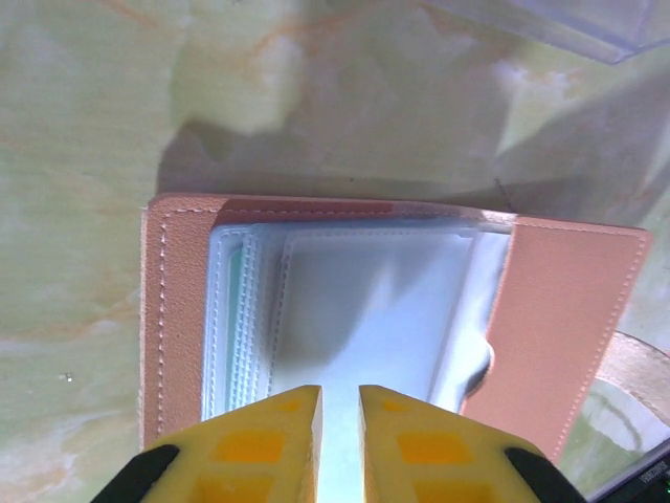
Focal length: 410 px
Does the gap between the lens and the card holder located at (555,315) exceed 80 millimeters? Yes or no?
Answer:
yes
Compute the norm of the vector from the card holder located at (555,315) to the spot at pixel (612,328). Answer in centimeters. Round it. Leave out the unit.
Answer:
3
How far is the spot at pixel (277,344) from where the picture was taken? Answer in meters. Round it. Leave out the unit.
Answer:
0.09
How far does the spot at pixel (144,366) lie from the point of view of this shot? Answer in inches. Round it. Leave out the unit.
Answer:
3
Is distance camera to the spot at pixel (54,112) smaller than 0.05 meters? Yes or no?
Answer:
no
